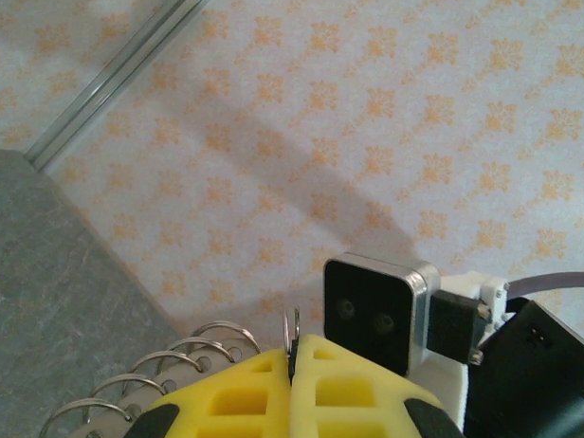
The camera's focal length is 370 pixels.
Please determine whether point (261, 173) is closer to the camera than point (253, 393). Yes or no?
No.

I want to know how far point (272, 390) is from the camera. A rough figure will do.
0.07 metres.

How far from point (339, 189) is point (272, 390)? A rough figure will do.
0.59 metres.

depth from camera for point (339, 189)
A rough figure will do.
0.64 metres.

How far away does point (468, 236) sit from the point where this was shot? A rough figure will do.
0.63 metres.

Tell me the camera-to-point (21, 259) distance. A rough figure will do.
0.50 metres.

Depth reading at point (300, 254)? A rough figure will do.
0.67 metres.

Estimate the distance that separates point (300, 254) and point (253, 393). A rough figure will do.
0.60 metres.

